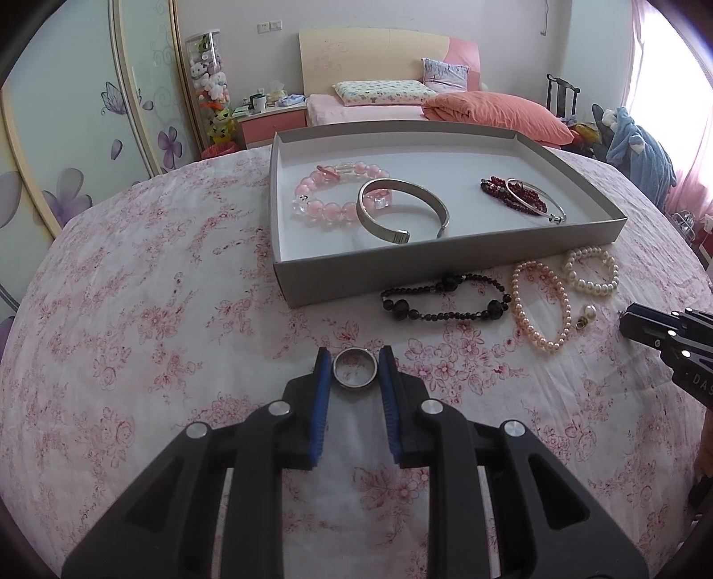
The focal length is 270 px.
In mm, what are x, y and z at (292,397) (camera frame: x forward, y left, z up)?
(84, 21, -35)

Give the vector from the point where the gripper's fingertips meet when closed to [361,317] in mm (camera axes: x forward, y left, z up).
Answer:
(13, -3, 21)

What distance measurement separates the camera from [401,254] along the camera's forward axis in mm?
132

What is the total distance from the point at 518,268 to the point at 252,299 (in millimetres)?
171

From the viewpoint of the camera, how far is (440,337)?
135 millimetres

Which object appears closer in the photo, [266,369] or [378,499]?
[378,499]

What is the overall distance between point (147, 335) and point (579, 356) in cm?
26.7

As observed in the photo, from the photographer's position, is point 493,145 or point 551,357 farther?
point 493,145

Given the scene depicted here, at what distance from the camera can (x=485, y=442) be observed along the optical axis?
0.063 m

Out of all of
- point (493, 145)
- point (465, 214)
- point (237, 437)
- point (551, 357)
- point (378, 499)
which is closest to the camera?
point (237, 437)

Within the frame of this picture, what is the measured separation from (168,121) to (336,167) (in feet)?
5.670

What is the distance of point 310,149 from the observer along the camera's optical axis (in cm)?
26.1

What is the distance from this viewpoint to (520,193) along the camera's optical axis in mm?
217

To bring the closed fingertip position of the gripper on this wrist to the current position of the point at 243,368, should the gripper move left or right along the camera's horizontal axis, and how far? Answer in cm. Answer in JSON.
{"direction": "left", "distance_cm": 5.6}

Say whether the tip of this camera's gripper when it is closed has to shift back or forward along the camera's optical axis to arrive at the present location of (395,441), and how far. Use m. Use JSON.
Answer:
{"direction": "back", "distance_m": 0.061}

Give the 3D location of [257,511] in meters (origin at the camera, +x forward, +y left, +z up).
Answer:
(0.040, 0.020, -0.045)

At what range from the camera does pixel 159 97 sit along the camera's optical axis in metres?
0.983

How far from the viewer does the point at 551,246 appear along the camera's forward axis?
159mm

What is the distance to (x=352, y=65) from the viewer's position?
59.02 inches

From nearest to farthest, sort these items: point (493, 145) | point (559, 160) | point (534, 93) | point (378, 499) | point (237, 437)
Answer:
point (237, 437) → point (378, 499) → point (559, 160) → point (493, 145) → point (534, 93)

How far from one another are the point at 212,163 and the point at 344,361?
31.0cm

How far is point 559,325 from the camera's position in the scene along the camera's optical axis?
0.135 meters

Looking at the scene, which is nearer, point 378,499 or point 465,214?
point 378,499

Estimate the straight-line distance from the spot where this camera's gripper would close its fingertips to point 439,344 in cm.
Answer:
4.3

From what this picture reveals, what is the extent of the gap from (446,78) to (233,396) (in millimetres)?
2335

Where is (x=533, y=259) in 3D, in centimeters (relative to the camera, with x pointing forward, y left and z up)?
(16.8, -12.9, 2.3)

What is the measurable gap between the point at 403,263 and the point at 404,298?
2.3cm
